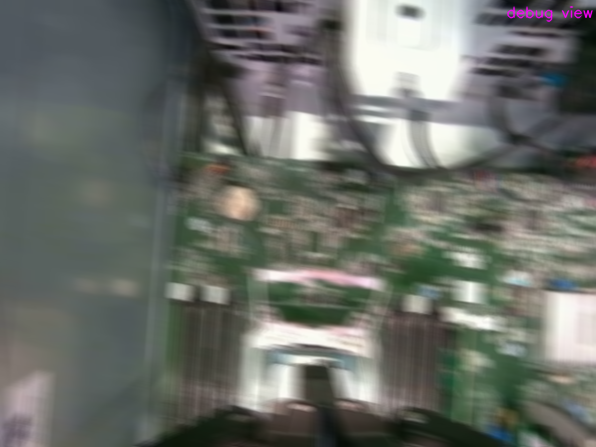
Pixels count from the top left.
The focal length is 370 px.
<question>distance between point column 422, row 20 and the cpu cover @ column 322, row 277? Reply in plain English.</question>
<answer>Taking depth into account, point column 422, row 20 and the cpu cover @ column 322, row 277 are 0.142 m apart.</answer>
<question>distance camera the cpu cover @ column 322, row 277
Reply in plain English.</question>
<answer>The cpu cover @ column 322, row 277 appears at a camera distance of 0.226 m.</answer>
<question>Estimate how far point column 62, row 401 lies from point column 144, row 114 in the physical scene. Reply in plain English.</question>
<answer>The distance separating point column 144, row 114 and point column 62, row 401 is roughly 0.133 m.</answer>
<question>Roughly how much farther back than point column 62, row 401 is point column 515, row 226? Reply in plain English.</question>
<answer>Point column 515, row 226 is more remote from the camera than point column 62, row 401 by 0.090 m.</answer>
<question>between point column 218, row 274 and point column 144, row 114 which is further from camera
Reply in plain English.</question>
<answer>Looking at point column 218, row 274 and point column 144, row 114, the one further back is point column 218, row 274.</answer>
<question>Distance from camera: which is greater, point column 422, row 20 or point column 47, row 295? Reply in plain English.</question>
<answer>Comparing how far point column 422, row 20 and point column 47, row 295 are from the camera, the farther is point column 422, row 20.</answer>
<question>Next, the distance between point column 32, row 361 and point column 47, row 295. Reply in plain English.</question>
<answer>Going straight from point column 32, row 361 to point column 47, row 295 covers 0.021 m.</answer>
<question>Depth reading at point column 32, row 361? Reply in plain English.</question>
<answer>The photo places point column 32, row 361 at a depth of 0.117 m.</answer>
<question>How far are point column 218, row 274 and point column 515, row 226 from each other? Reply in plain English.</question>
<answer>The segment joining point column 218, row 274 and point column 515, row 226 has a length of 0.185 m.</answer>
